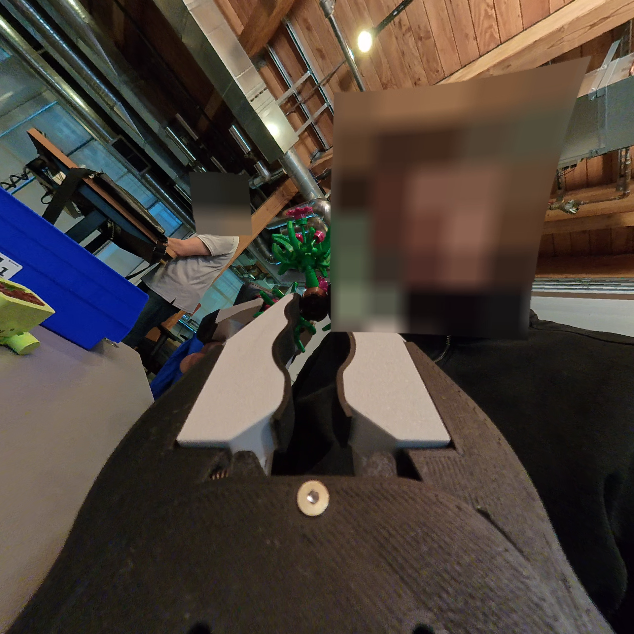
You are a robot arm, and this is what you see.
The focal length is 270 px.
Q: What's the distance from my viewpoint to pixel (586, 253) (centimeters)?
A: 260 centimetres
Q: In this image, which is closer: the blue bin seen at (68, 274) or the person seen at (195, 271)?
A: The blue bin
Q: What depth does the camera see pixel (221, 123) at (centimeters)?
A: 347 centimetres
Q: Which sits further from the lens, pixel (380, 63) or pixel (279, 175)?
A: Pixel (279, 175)
